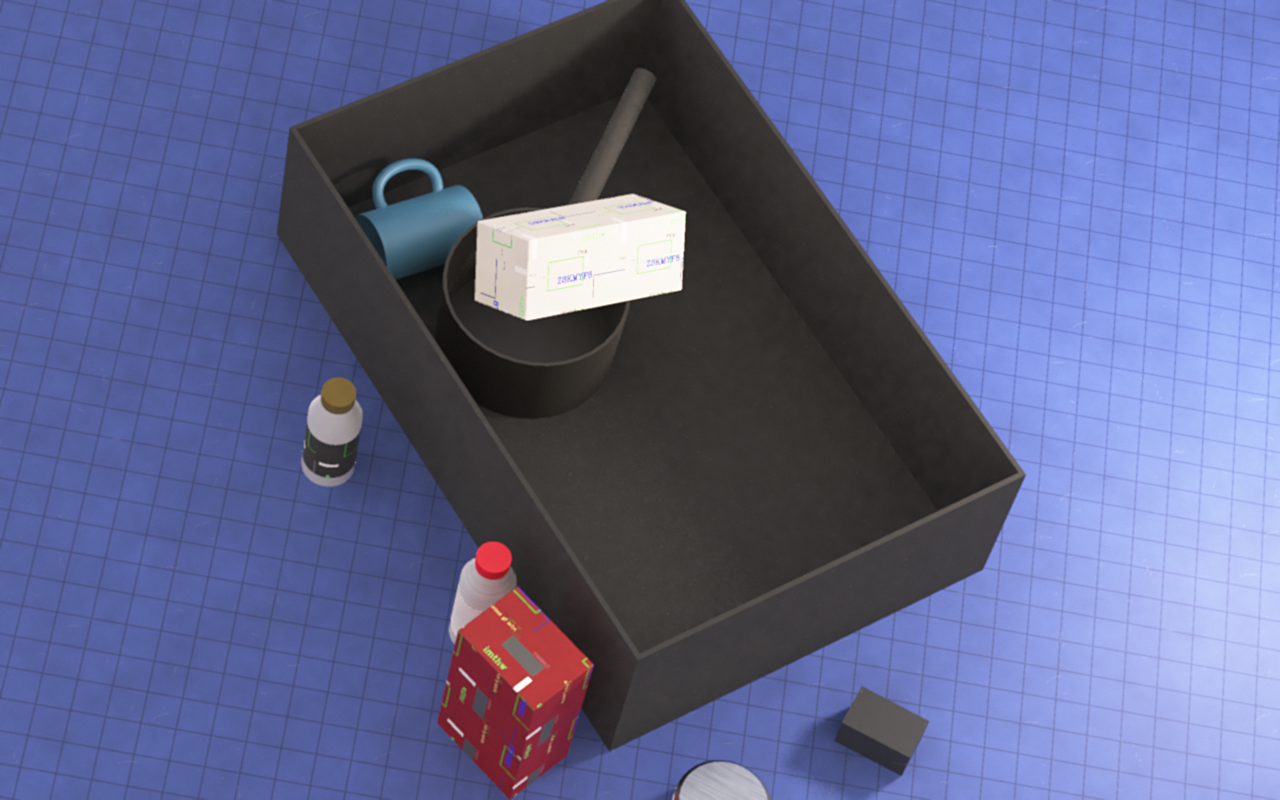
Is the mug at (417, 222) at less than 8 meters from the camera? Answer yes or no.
yes
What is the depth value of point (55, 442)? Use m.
The depth is 3.43 meters.
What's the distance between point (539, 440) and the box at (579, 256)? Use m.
I'd say 0.22 meters.
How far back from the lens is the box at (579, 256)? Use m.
Looks like 3.35 meters.
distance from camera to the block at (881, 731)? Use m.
I'd say 3.35 meters.
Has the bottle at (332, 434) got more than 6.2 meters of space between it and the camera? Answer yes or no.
no
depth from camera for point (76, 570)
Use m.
Depth: 3.36 meters.
